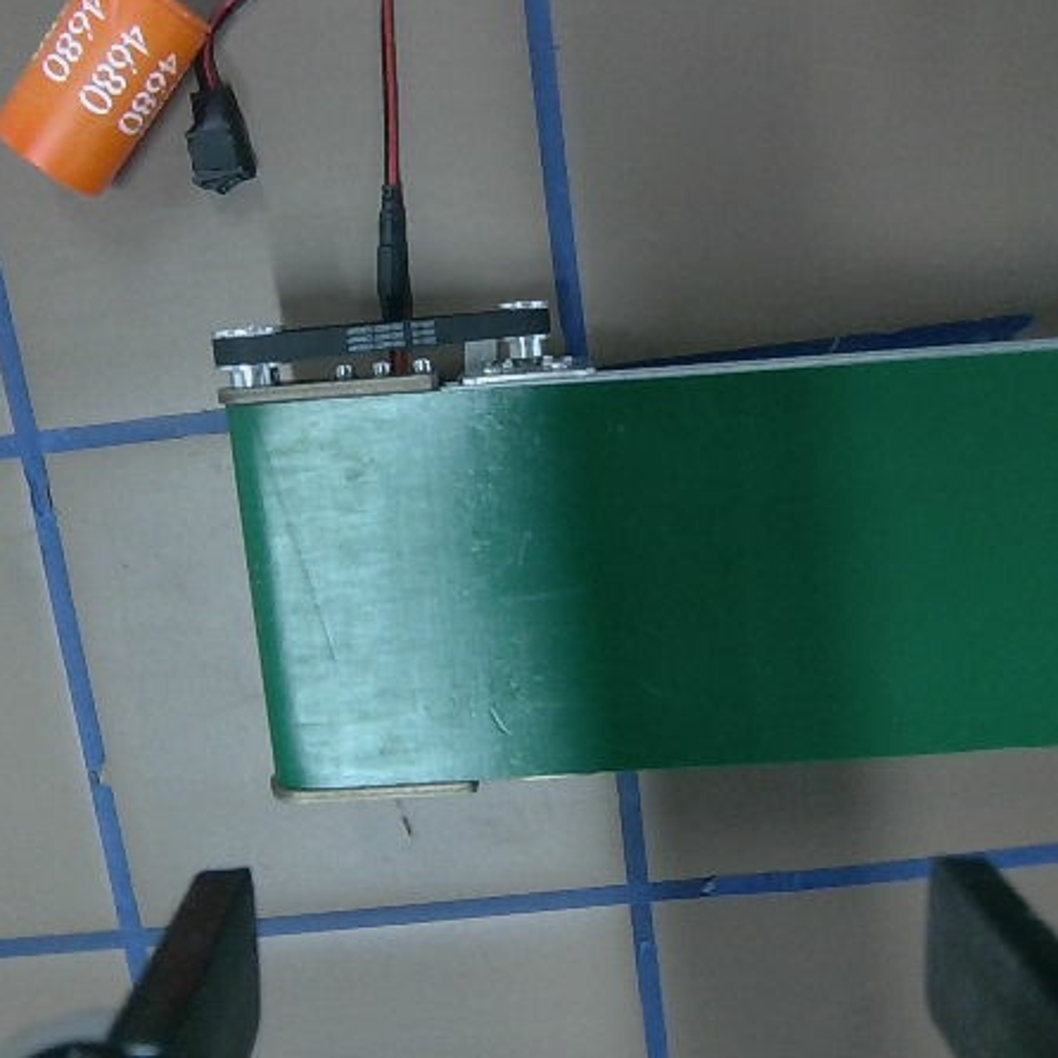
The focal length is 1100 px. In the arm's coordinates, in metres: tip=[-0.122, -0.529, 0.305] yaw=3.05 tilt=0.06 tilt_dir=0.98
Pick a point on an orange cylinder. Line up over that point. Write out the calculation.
Orange cylinder: pixel (115, 55)
Spot straight below the gripper: (554, 539)
Gap right in the picture: about -0.158 m
Gap up in the picture: about 0.178 m
Picture right, in the arm's axes = (cos(yaw), sin(yaw)) = (cos(3.05), sin(3.05)) = (-0.996, 0.091)
Picture up, in the arm's axes = (-sin(yaw), cos(yaw)) = (-0.091, -0.996)
Move = gap right * picture right + gap up * picture up = -0.158 * (-0.996, 0.091) + 0.178 * (-0.091, -0.996) = (0.141, -0.192) m
New position = tip + move = (-0.122, -0.529) + (0.141, -0.192) = (0.019, -0.721) m
Length of the move = sqrt(0.141^2 + (-0.192)^2) = 0.238 m
Lined up before the move (within 0.02 m)? 0.238 >= 0.02, so no
